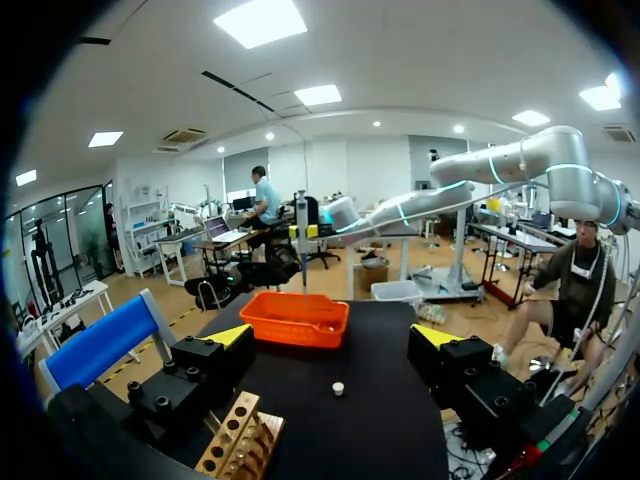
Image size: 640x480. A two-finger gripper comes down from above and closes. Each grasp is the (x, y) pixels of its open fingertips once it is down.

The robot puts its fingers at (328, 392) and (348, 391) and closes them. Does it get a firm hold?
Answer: Yes

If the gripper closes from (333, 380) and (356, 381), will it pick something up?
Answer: No

